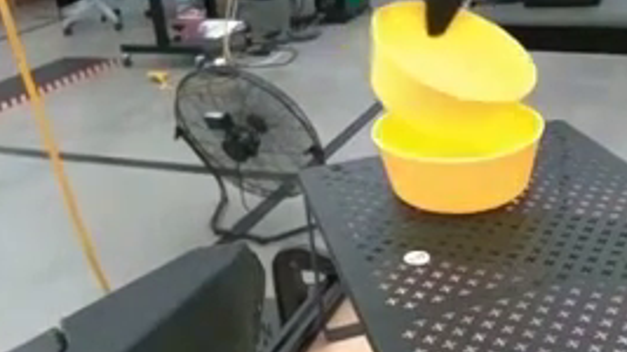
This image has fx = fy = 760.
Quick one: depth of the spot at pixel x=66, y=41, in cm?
559.8 cm, roughly.
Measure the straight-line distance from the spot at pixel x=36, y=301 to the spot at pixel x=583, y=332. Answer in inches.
About 92.7 in apart.
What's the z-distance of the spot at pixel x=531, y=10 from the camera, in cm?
104.7 cm from the camera.
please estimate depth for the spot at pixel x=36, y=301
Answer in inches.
Estimated at 98.5 in.
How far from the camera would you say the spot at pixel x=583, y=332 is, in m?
0.376 m.
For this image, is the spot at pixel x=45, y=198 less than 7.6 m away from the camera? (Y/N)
Y
